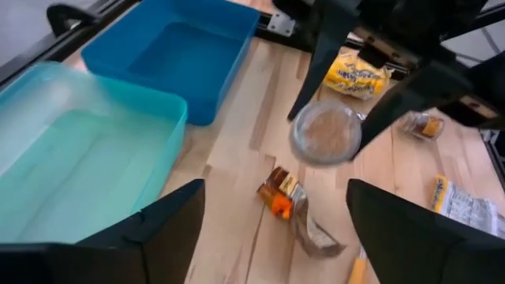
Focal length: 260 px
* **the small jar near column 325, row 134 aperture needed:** 39 mm
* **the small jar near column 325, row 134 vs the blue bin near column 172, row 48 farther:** the blue bin
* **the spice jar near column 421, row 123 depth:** 420 mm
